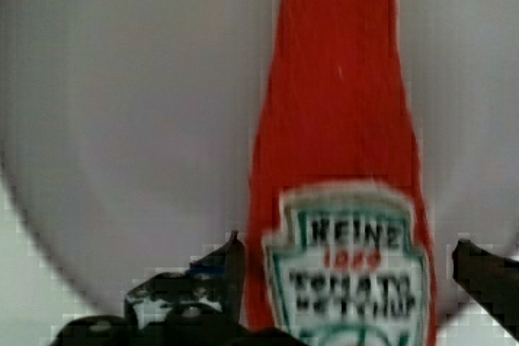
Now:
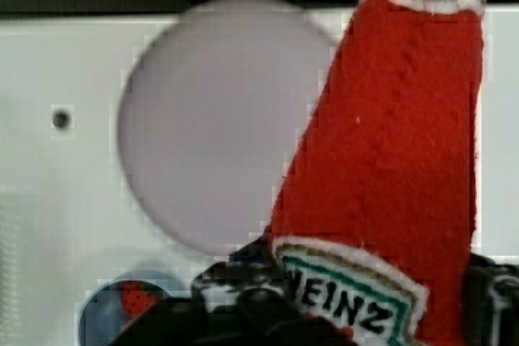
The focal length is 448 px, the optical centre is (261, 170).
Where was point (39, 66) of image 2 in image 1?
out of view
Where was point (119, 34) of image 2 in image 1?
out of view
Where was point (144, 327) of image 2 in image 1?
on the gripper
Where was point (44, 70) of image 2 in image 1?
out of view
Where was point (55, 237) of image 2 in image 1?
out of view
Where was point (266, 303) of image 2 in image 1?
on the gripper
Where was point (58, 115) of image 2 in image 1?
out of view
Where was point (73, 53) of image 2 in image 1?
out of view
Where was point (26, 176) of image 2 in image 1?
out of view
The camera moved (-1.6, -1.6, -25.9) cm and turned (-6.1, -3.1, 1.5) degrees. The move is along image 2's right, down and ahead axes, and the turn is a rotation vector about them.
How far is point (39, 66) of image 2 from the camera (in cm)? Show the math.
Same point in image 1: out of view, so can't triangulate
Estimated depth ≈ 43.5 cm
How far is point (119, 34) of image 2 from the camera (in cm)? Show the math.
Same point in image 1: out of view, so can't triangulate
Estimated depth ≈ 43.2 cm
